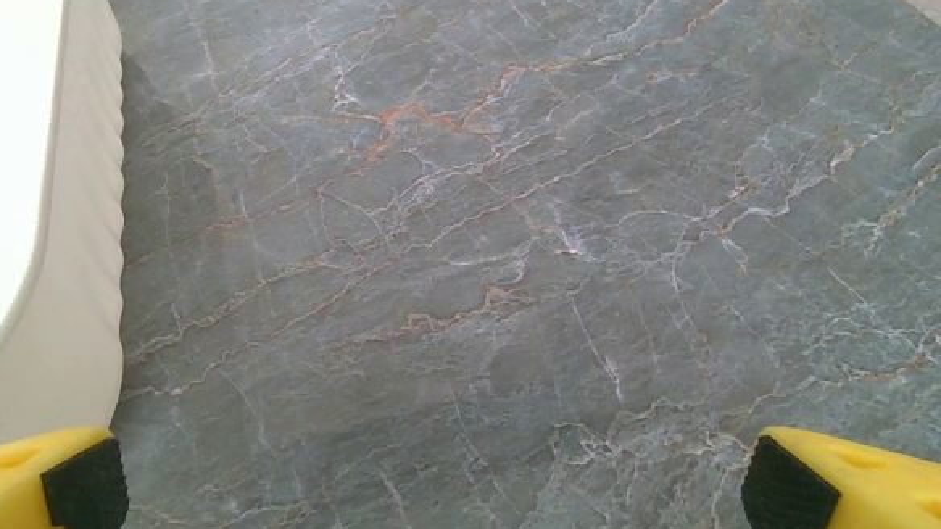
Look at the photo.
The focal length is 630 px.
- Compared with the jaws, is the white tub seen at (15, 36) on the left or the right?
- left
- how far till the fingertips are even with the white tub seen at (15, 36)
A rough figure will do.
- 0.10 metres
